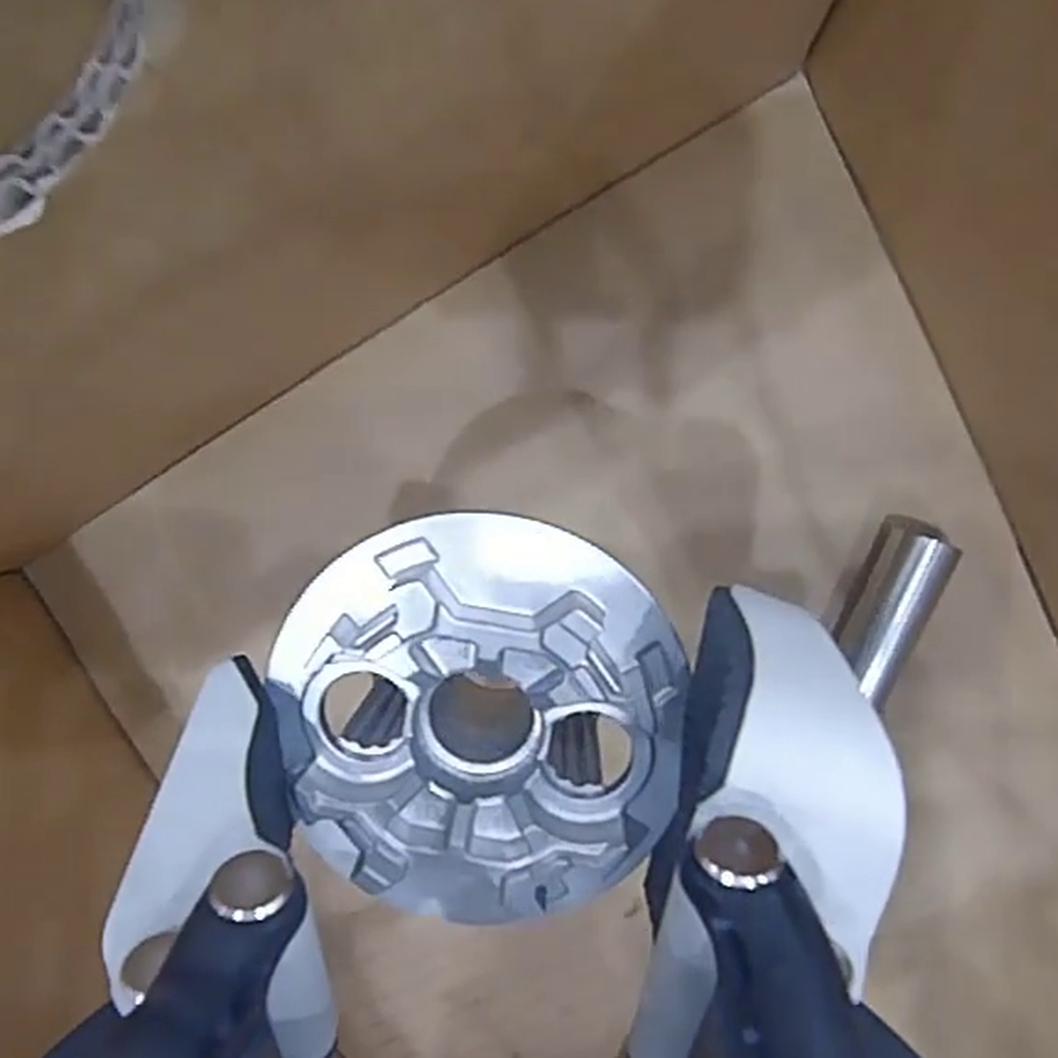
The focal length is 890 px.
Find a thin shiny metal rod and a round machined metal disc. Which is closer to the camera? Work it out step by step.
Thin shiny metal rod: at (891, 598), depth: about 20.2 cm
Round machined metal disc: at (499, 766), depth: about 11.9 cm
Depths: 11.9 < 20.2
Answer: round machined metal disc
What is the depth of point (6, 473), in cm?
15.6
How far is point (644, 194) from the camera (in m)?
0.20
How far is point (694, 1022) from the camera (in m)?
0.09
